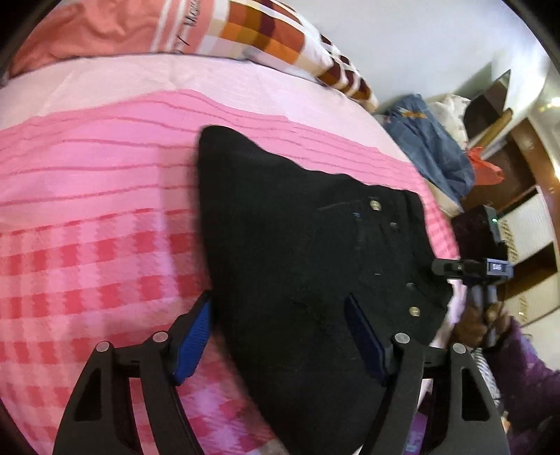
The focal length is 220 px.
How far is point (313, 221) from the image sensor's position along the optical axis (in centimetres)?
13.5

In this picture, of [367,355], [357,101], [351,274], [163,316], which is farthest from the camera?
[357,101]

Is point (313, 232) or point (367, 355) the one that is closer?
point (367, 355)

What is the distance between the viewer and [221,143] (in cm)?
12.0

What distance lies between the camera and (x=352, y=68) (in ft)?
1.36

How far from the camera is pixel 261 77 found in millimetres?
280

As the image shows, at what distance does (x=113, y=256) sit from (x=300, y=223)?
0.11m

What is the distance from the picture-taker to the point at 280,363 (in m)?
0.10

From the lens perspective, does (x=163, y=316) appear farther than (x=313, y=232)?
No

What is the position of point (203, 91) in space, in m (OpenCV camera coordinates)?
(-0.088, -0.165, 0.191)

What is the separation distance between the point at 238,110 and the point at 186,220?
0.495 ft

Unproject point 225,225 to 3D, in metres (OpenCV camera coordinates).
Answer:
(-0.029, -0.006, 0.112)

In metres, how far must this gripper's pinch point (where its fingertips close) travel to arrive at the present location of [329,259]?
0.04

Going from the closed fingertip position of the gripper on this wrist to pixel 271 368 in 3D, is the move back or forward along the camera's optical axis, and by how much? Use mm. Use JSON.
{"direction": "back", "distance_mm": 36}

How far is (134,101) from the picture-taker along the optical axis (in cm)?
12.9

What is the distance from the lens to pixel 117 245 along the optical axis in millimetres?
97

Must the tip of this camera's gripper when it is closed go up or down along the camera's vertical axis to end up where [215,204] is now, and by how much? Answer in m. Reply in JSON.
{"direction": "up", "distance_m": 0.053}

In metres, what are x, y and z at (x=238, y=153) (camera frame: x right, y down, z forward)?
(-0.025, -0.051, 0.123)

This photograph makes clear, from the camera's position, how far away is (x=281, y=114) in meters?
0.25

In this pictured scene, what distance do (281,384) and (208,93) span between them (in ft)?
0.89

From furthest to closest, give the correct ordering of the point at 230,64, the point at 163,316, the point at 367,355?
1. the point at 230,64
2. the point at 163,316
3. the point at 367,355

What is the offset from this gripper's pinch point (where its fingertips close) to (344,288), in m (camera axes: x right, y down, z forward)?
(0.042, -0.001, 0.004)

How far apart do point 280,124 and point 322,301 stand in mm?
207

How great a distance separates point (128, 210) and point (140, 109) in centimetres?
9.8

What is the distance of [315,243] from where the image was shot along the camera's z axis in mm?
132

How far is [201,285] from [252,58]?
378mm

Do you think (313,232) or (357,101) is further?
(357,101)
